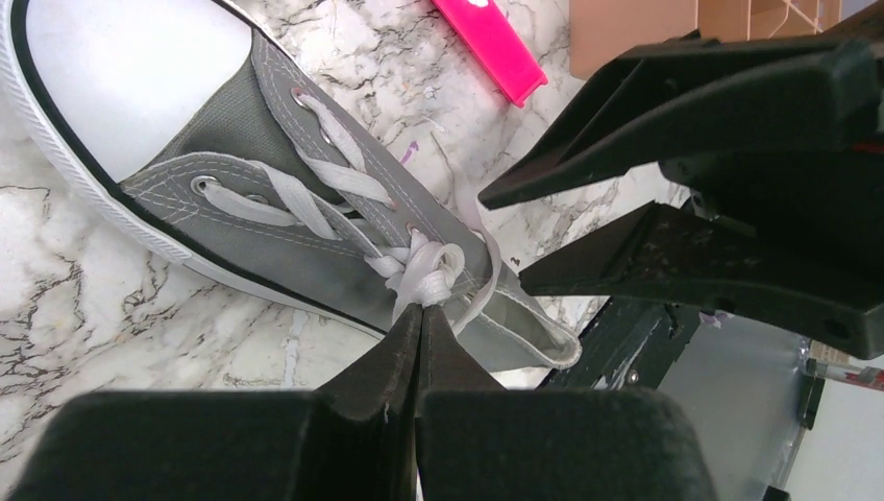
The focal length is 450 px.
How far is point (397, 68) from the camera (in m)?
0.239
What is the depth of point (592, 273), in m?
0.183
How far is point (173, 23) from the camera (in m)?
0.139
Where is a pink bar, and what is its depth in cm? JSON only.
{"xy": [483, 28], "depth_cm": 25.4}
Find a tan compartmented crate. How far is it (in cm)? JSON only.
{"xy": [615, 25], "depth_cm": 30.0}
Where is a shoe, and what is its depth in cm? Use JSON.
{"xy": [219, 159], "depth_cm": 14.5}
